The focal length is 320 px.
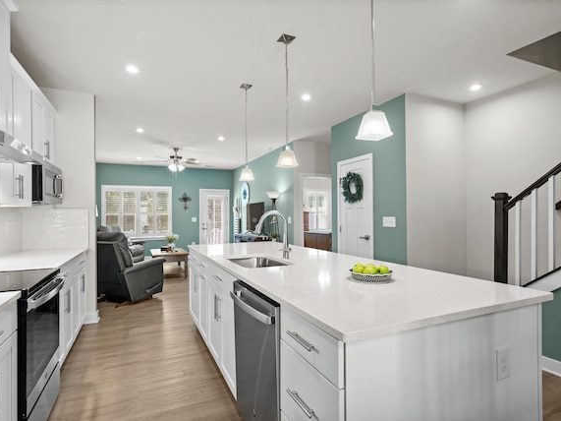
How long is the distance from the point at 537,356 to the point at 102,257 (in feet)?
14.9

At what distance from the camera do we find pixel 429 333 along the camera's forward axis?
45.7 inches

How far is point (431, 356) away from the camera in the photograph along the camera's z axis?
3.82ft

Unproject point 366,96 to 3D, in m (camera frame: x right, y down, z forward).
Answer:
(1.05, -1.37, 3.94)

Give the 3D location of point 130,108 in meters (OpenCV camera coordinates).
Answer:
(-1.98, -1.34, 4.27)

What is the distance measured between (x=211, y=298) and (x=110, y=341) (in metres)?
1.40

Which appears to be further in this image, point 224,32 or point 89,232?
point 89,232

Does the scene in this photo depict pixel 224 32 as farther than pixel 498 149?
No

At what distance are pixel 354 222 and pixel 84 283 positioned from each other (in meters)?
3.48

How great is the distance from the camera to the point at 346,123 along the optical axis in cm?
491

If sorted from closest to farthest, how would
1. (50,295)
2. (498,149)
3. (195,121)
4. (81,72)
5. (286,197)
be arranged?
1. (50,295)
2. (81,72)
3. (498,149)
4. (195,121)
5. (286,197)

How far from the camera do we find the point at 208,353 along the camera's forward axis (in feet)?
9.63

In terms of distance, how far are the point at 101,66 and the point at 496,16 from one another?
130 inches

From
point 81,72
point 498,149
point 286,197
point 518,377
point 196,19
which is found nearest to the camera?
point 518,377

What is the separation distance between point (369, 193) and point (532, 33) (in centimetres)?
229

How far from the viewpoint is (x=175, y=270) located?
23.2 feet

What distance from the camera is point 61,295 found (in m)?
2.43

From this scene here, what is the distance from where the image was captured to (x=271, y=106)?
14.1 ft

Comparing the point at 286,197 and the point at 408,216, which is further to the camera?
the point at 286,197

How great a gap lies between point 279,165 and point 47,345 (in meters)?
2.11

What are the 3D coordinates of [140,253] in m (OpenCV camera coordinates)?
(-2.82, 0.86, 6.50)

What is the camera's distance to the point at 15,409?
1.54m

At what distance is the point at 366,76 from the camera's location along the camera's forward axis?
133 inches
